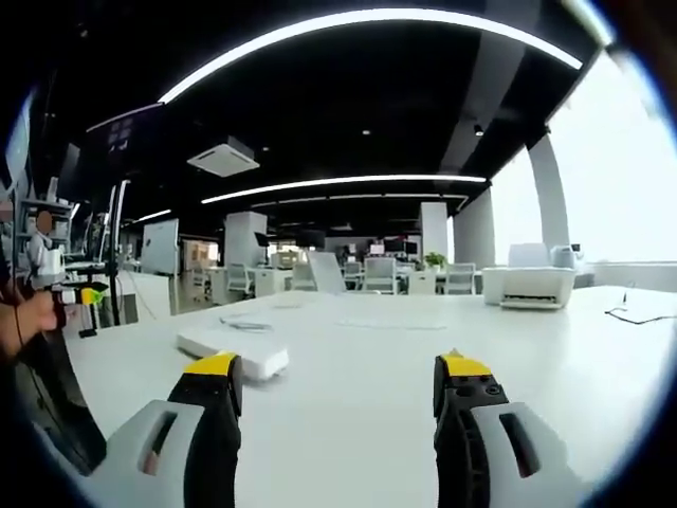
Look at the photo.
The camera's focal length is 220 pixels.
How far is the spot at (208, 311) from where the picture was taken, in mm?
635 mm

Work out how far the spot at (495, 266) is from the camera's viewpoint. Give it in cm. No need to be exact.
372 cm

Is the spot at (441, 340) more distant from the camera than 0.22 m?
yep

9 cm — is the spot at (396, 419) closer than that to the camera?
nope

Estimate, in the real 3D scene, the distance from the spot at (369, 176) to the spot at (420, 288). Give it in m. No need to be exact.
2.29 m

